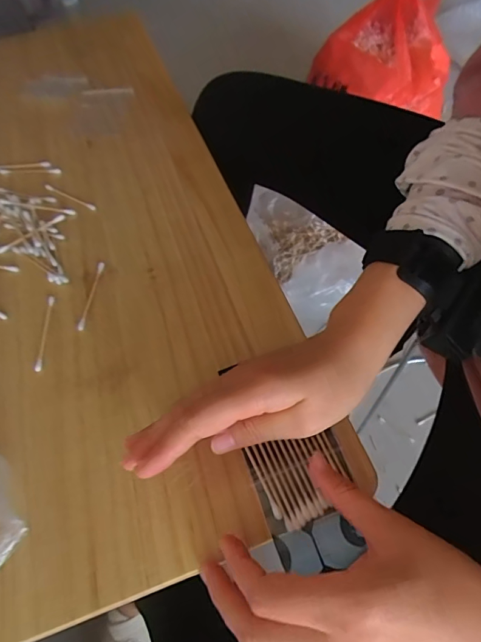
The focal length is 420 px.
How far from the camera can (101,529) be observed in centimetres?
26.9

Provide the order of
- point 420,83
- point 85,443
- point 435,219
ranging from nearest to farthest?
point 435,219 < point 85,443 < point 420,83

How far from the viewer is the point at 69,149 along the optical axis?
0.493m

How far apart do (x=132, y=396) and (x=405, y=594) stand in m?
0.213

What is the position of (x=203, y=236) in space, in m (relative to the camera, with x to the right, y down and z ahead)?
(-0.035, -0.081, 0.403)

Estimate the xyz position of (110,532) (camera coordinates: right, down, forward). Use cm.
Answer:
(-8.3, 13.6, 26.8)

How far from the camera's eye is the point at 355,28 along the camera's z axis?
1.040 m

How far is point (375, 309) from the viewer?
266 millimetres

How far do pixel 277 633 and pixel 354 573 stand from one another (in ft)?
0.157

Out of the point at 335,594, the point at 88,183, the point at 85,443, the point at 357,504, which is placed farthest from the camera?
the point at 88,183

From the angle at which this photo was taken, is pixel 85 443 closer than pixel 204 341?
Yes

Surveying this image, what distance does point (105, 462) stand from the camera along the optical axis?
0.958 ft

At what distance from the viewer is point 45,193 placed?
1.470 feet

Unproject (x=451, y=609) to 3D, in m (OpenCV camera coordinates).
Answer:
(0.095, 0.130, 0.188)

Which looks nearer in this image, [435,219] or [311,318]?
[435,219]

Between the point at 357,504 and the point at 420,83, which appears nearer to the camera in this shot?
the point at 357,504

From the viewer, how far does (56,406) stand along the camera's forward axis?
12.43 inches

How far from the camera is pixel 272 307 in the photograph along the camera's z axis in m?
0.345

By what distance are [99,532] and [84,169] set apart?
0.372 meters

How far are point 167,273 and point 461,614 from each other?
30.6 centimetres

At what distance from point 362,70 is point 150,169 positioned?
2.737 ft

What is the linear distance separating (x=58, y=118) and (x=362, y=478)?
1.758ft

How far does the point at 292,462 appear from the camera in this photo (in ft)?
0.910
